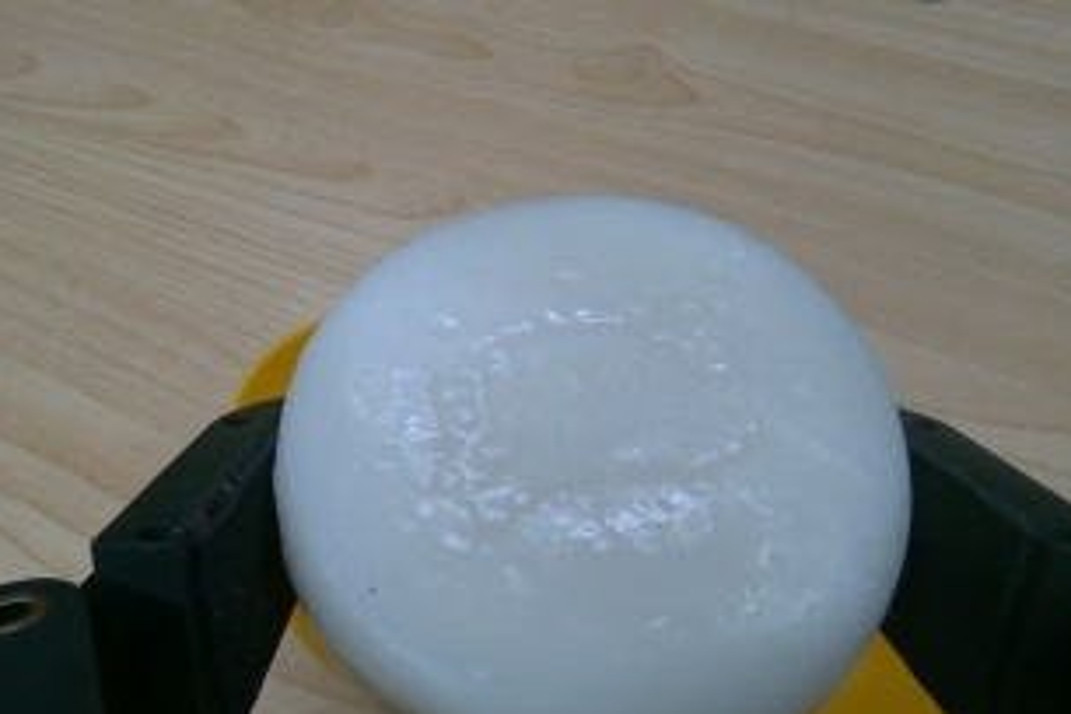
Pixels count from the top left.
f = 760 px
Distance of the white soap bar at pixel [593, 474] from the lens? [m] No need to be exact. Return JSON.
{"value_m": 0.07}

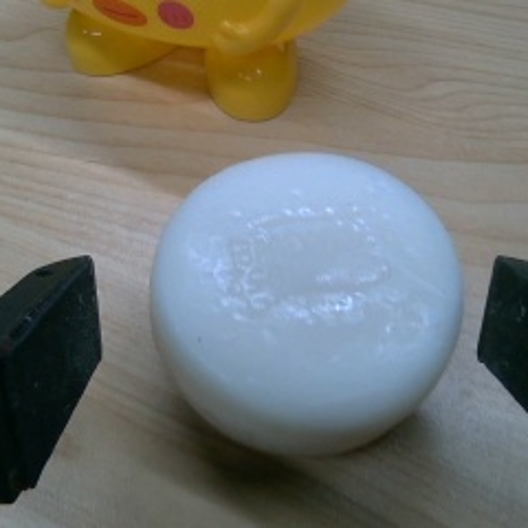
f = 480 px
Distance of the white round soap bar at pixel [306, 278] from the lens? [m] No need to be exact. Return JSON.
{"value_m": 0.09}

